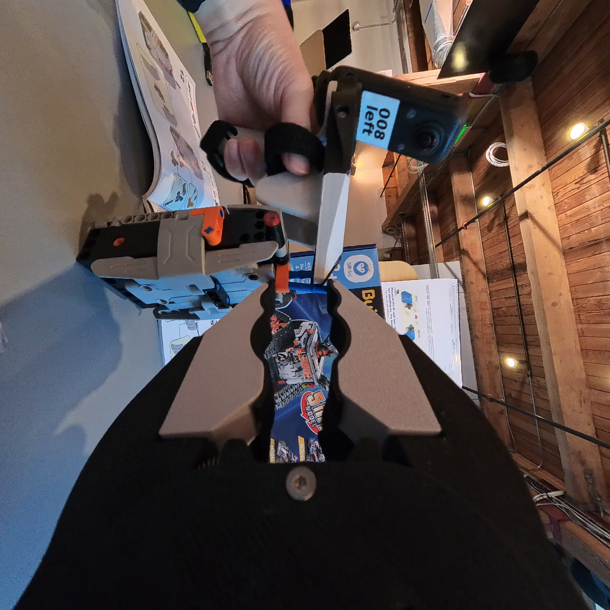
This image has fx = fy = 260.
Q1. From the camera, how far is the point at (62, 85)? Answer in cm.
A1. about 14.1 centimetres

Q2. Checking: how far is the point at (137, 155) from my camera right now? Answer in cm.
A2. about 19.8 centimetres

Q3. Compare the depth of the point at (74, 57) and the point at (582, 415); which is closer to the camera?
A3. the point at (74, 57)

